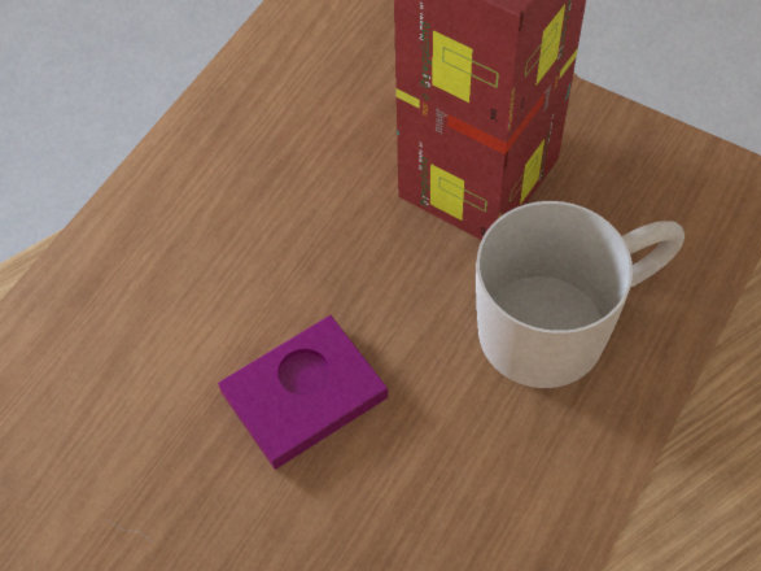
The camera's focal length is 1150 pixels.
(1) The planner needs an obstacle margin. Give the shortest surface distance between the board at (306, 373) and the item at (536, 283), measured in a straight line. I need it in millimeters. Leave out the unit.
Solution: 54
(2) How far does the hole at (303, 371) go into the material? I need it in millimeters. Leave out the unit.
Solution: 4
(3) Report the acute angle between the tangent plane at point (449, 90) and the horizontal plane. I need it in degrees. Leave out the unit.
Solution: 90
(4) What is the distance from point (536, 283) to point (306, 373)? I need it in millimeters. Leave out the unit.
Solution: 132
